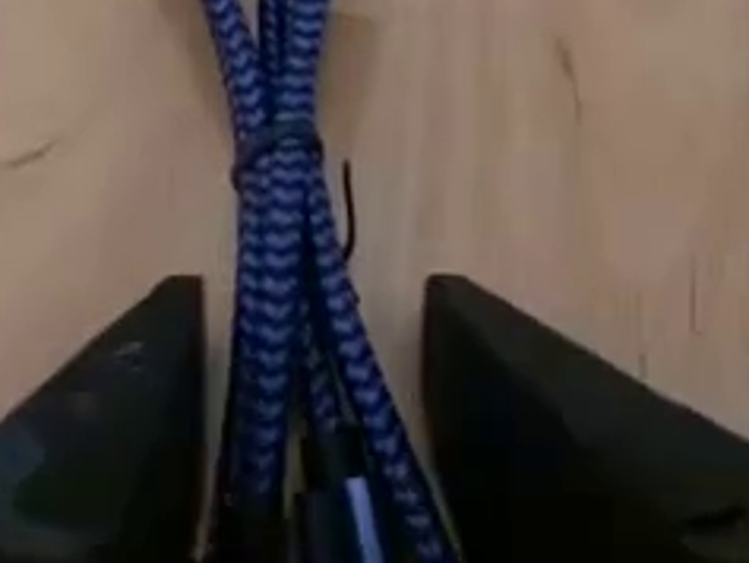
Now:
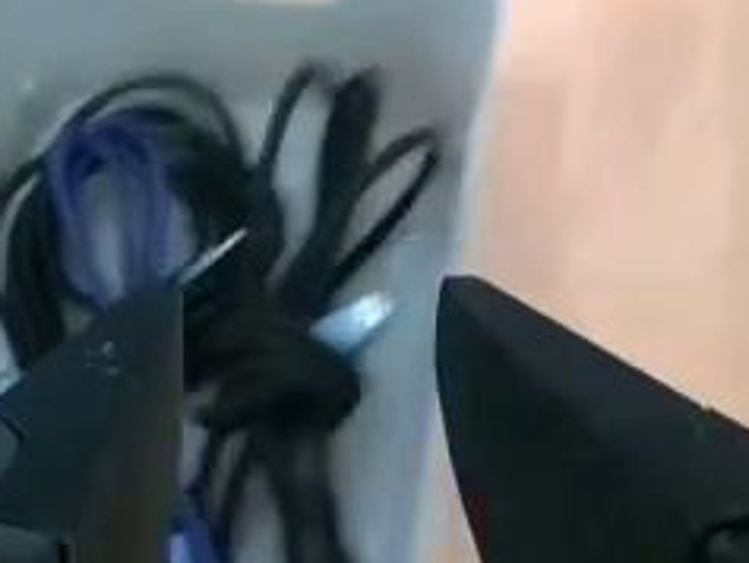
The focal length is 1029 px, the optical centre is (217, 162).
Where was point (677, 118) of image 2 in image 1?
out of view
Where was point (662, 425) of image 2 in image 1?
on the gripper
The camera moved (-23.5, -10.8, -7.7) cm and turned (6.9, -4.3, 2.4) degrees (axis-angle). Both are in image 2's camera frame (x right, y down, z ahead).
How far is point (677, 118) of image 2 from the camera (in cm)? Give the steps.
In image 1: out of view, so can't triangulate
Depth: about 29.4 cm
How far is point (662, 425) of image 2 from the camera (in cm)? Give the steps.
In image 1: it moves with the camera, so can't triangulate
Depth: about 7.1 cm
